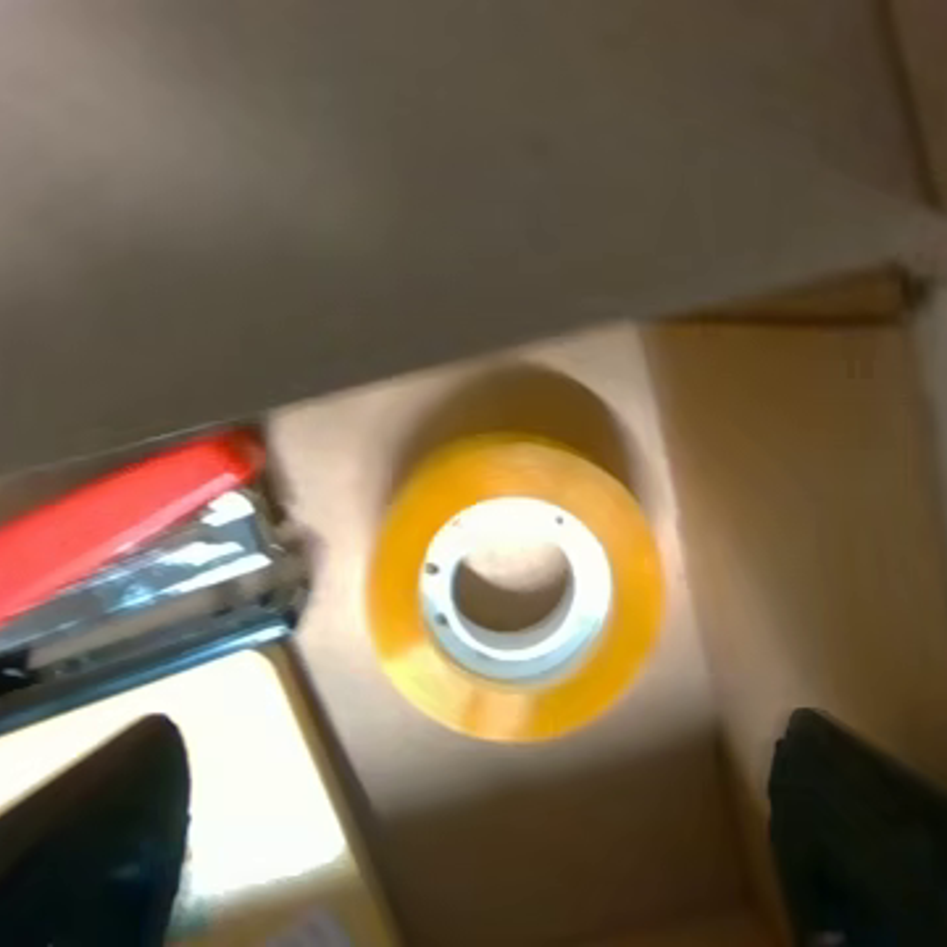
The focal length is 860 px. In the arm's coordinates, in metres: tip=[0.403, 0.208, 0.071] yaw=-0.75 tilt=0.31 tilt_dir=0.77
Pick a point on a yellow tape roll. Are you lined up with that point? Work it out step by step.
Yellow tape roll: pixel (503, 687)
Where the gripper would land: (464, 603)
Gap right in the picture ≈ 0.007 m
Gap up in the picture ≈ -0.017 m
Picture right, in the arm's axes = (cos(yaw), sin(yaw)) = (cos(-0.75), sin(-0.75)) = (0.732, -0.682)
Picture up, in the arm's axes = (-sin(yaw), cos(yaw)) = (0.682, 0.732)
Move = gap right × picture right + gap up × picture up = 0.007 × (0.732, -0.682) + (-0.017) × (0.682, 0.732) = (-0.006, -0.017) m
Target = tip + move = (0.403, 0.208) + (-0.006, -0.017) = (0.397, 0.191) m
Length of the move = √((-0.006)² + (-0.017)²) = 0.018 m
Lined up (within 0.02 m)? 0.018 < 0.02, so yes
